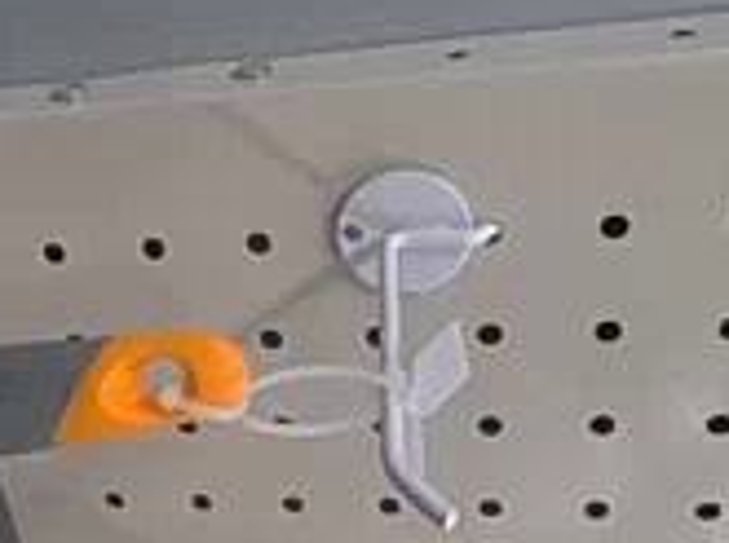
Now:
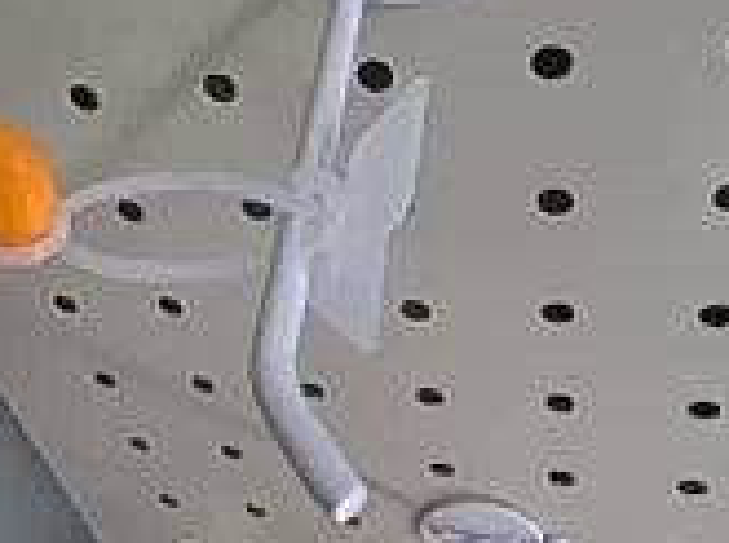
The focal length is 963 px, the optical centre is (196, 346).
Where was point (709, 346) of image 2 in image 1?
[592, 535]
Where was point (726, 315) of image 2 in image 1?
[602, 509]
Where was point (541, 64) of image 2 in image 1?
[483, 334]
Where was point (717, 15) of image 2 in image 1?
[586, 312]
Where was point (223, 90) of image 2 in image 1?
[273, 341]
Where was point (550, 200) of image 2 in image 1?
[487, 425]
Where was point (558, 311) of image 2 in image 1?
[491, 506]
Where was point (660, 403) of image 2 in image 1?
out of view
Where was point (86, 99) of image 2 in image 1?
hidden
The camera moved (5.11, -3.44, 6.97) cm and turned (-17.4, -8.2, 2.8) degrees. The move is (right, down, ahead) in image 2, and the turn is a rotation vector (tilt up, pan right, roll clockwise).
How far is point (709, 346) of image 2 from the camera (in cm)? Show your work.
Match in image 1: (592, 535)
Lens distortion: small
Without the rotation = (592, 535) rotated by (17.4, 8.2, -2.8) degrees = (762, 218)
Shift in y = 218 - 346 = -128 px
Pixels from centre = 218 - 346 = -128 px
Depth = (focal length × move down - pixels from centre × move ahead) / shift = (963 × (-3.44) - (-128) × 6.97) / (-128) = (-3312.72 - (-892.16)) / (-128) = -2420.56 / (-128) = 18.9 cm
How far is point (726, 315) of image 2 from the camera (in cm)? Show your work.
Match in image 1: (602, 509)
Lens distortion: small
Without the rotation = (602, 509) rotated by (17.4, 8.2, -2.8) degrees = (776, 190)
Shift in y = 190 - 315 = -125 px
Pixels from centre = 190 - 346 = -156 px
Depth = (focal length × move down - pixels from centre × move ahead) / shift = (963 × (-3.44) - (-156) × 6.97) / (-125) = (-3312.72 - (-1087.32)) / (-125) = -2225.4 / (-125) = 17.8 cm
